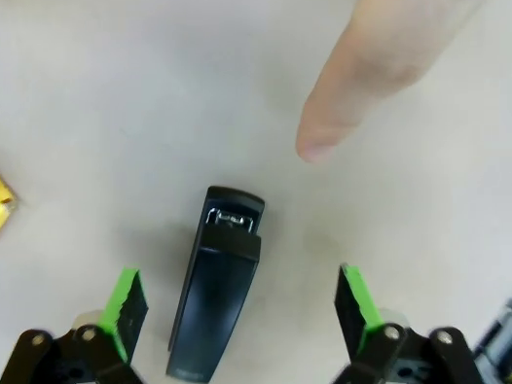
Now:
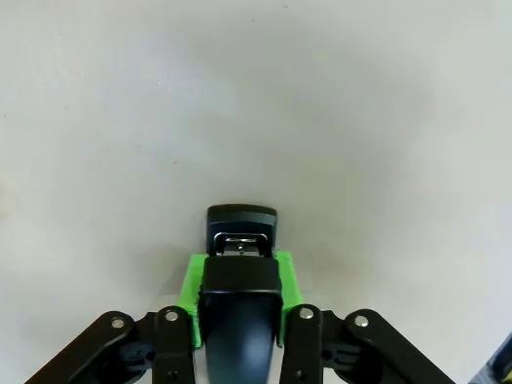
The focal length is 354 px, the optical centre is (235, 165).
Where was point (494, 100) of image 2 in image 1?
[464, 101]
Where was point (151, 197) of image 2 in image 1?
[165, 187]
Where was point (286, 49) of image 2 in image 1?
[277, 61]
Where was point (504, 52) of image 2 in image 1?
[473, 58]
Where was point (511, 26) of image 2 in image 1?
[480, 34]
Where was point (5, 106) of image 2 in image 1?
[37, 110]
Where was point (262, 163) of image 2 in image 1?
[258, 157]
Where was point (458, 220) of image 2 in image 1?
[434, 207]
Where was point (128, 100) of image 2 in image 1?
[146, 105]
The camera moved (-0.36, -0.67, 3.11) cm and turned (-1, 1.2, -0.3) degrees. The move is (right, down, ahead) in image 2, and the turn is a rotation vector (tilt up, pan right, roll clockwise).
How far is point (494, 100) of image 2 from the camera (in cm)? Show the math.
In image 1: (464, 101)
Lens distortion: too large to triangulate
Estimated depth: about 14.9 cm
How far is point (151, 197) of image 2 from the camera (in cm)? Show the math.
In image 1: (165, 187)
Lens distortion: small
Without the rotation = (165, 187) rotated by (1, -1.2, 0.3) degrees = (157, 180)
Parallax in y = 180 - 197 = -17 px
Pixels from centre = 180 - 165 = 15 px
Depth = (focal length * move down - pixels from centre * move ahead) / parallax = (354 * (-0.67) - 15 * 3.11) / (-17) = (-237.18 - 46.65) / (-17) = -283.83 / (-17) = 16.7 cm
